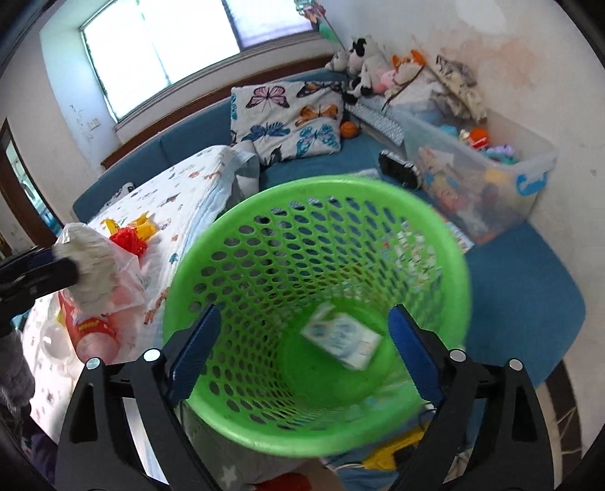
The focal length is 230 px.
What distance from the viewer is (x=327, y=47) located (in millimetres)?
1418

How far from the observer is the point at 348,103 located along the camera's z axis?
1.036m

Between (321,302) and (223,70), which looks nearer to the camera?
(321,302)

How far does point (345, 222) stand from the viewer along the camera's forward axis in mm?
287

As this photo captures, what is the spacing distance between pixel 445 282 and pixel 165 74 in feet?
7.652

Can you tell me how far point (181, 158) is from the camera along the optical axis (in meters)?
1.179

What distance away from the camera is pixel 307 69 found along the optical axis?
48.23 inches

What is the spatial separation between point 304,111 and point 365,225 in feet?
3.178

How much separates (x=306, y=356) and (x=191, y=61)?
2.218 metres

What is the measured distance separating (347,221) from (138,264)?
27.4cm

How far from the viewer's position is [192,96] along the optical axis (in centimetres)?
149.8

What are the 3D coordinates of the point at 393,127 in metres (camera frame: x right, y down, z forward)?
(0.329, -0.429, 0.742)

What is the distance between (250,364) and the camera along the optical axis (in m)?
0.261

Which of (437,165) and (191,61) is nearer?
(437,165)

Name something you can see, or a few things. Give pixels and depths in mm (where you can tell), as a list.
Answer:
- pink plastic bag (125, 291): 197 mm
- red can (91, 332)
- green basket (450, 261): 153 mm
- milk carton (342, 336): 328 mm

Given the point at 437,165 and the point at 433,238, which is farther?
the point at 437,165

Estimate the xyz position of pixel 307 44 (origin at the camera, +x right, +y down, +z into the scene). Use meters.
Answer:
(0.023, -1.627, 1.387)

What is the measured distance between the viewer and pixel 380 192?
9.12 inches
